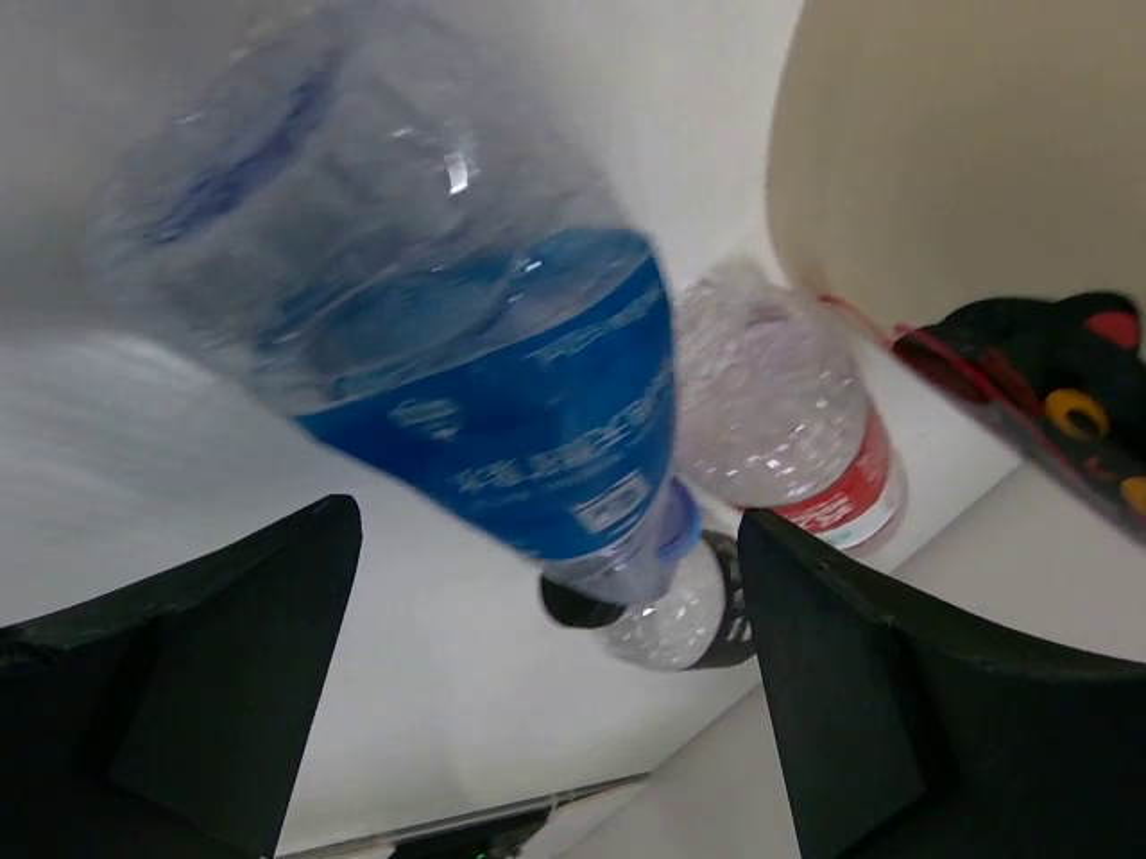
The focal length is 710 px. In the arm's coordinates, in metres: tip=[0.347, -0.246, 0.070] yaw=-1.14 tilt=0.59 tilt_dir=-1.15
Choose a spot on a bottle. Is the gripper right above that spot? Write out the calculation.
Bottle: at (491, 398)
Spot straight below the gripper: (544, 514)
Error right in the picture ≈ -0.008 m
Error up in the picture ≈ 0.041 m
Picture right, in the arm's axes = (cos(yaw), sin(yaw)) = (cos(-1.14), sin(-1.14)) = (0.418, -0.909)
Picture up, in the arm's axes = (-sin(yaw), cos(yaw)) = (0.909, 0.418)
Move = error right · picture right + error up · picture up = -0.008 · (0.418, -0.909) + 0.041 · (0.909, 0.418) = (0.034, 0.024) m
Goal = tip + move = (0.347, -0.246) + (0.034, 0.024) = (0.381, -0.222) m
Distance to move = √(0.034² + 0.024²) = 0.042 m
Lined up (within 0.02 m)? 0.042 ≥ 0.02, so no
